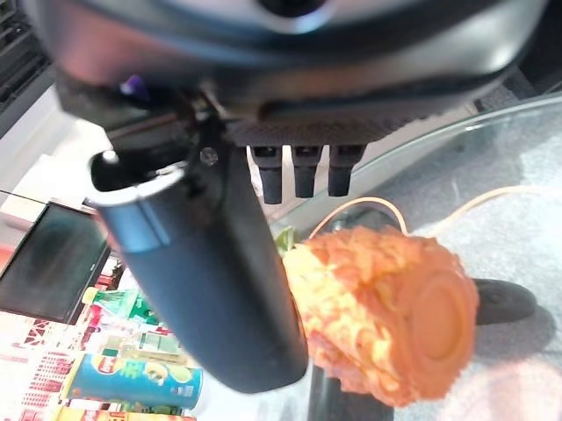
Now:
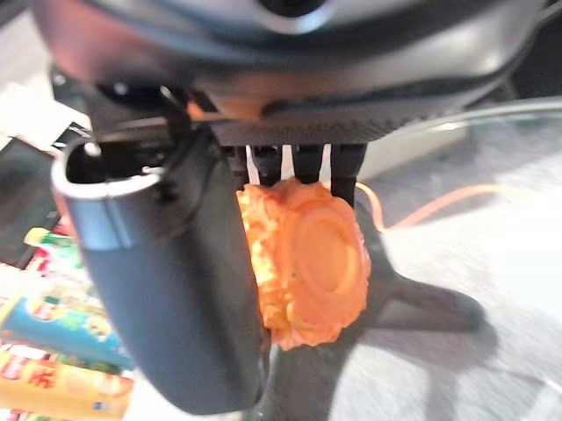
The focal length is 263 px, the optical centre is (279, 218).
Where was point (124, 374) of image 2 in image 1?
[185, 414]
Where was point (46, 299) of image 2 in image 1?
[105, 352]
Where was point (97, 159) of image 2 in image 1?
on the gripper
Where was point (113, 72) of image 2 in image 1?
on the gripper
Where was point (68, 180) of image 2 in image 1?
on the gripper
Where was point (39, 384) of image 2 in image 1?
out of view
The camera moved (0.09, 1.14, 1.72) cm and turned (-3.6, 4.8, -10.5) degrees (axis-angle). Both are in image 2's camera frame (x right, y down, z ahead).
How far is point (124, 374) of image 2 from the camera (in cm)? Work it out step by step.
Same point in image 1: (185, 414)
Lens distortion: small
With the camera's turn undone = (185, 414) rotated by (3.6, -4.8, 10.5) degrees = (131, 375)
Shift in x = 131 - 124 = 7 px, too small to triangulate
Estimated depth ≈ 37.8 cm
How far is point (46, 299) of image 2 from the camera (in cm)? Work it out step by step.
Same point in image 1: (105, 352)
Lens distortion: small
With the camera's turn undone = (105, 352) rotated by (3.6, -4.8, 10.5) degrees = (55, 303)
Shift in x = 55 - 46 = 9 px, too small to triangulate
Estimated depth ≈ 36.1 cm
